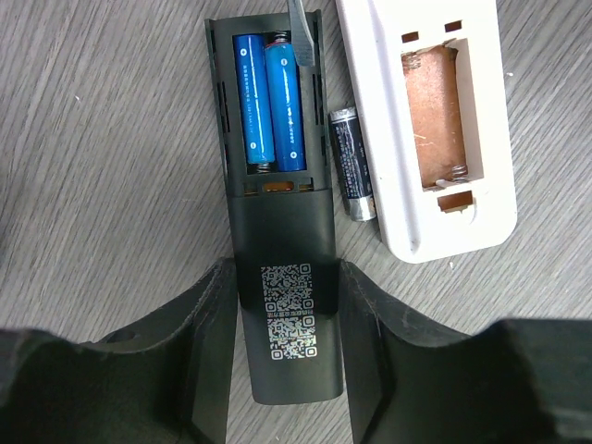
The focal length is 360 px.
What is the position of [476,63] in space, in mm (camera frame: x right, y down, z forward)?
(58, -51, 115)

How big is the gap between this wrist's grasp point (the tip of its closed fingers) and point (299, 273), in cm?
1.4

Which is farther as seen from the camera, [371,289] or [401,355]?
[371,289]

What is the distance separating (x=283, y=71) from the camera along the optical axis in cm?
12.0

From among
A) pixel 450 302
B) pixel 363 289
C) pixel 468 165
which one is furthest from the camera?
pixel 450 302

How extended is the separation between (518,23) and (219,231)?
13.5 centimetres

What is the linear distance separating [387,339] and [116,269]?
0.12 metres

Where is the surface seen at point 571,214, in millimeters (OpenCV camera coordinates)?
(111, -4, 146)

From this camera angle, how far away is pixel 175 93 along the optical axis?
13.5 centimetres

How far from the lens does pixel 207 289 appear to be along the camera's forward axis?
0.357ft

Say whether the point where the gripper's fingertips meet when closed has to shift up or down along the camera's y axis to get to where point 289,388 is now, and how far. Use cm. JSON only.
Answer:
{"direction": "down", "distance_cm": 4.9}

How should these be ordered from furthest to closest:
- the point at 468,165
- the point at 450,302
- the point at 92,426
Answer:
the point at 450,302 > the point at 468,165 > the point at 92,426

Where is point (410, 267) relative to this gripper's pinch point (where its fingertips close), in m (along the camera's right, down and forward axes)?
(0.051, 0.000, 0.002)

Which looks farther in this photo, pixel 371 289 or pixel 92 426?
pixel 371 289

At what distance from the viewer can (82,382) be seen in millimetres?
43

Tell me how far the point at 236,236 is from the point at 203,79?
5.9 cm

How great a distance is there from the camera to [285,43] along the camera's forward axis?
11.8 cm

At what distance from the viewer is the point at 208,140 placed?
5.47 inches

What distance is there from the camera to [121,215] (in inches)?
5.76

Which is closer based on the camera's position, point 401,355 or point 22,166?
point 401,355

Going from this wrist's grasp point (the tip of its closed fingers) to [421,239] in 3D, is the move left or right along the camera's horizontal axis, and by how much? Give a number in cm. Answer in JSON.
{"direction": "right", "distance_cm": 4.8}

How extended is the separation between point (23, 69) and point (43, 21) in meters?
0.02

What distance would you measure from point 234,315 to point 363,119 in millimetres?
83

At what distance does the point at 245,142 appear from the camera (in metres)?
0.13

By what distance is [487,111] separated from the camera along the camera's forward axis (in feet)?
0.39

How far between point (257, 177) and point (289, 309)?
0.170 ft

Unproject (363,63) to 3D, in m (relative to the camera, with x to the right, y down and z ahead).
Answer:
(0.022, -0.052, 0.118)
